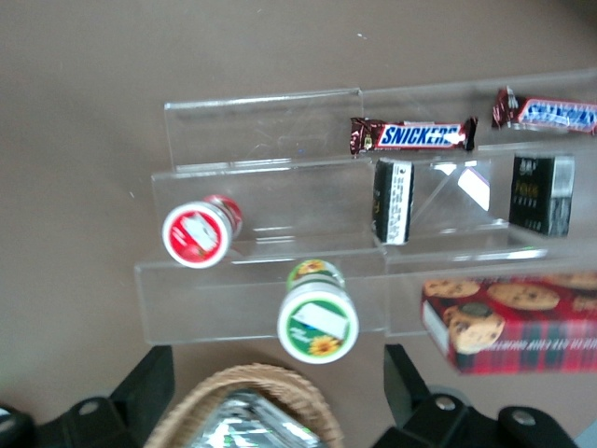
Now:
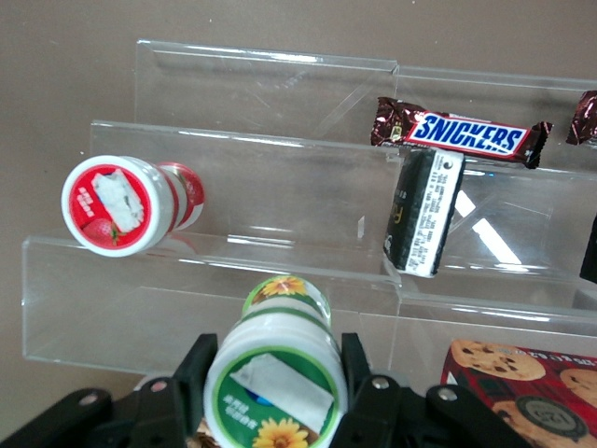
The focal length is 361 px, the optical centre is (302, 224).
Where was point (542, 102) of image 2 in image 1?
[472, 96]
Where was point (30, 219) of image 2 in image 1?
[102, 253]
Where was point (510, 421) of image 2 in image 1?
[451, 317]
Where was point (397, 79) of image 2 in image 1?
[363, 99]
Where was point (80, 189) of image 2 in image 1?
[175, 229]
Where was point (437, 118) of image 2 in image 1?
[396, 127]
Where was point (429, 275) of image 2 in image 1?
[403, 243]
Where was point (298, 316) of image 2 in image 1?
[323, 282]
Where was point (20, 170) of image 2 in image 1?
[88, 217]
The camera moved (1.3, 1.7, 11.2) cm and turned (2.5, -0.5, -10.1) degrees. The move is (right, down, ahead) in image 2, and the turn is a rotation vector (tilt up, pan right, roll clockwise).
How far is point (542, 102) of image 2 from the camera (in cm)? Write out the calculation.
Same point in image 1: (472, 96)
Lens distortion: small
With the camera's turn undone = (472, 96) rotated by (-2.5, 0.5, 10.1) degrees = (492, 144)
Shift in x = 492 - 542 = -50 px
Pixels from centre = 492 - 302 = 190 px
Depth = (focal length × move right - pixels from centre × move ahead) / shift = (361 × 1.3 - 190 × 11.2) / (-50) = (469.3 - 2128) / (-50) = -1658.7 / (-50) = 33.2 cm
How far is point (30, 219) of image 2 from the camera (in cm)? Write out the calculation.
Same point in image 1: (102, 253)
Lens distortion: small
With the camera's turn undone = (102, 253) rotated by (-2.5, 0.5, 10.1) degrees = (102, 233)
Shift in x = 102 - 30 = 72 px
Pixels from centre = 102 - 302 = -200 px
Depth = (focal length × move right - pixels from centre × move ahead) / shift = (361 × 1.3 - (-200) × 11.2) / 72 = (469.3 - (-2240)) / 72 = 2709.3 / 72 = 37.6 cm
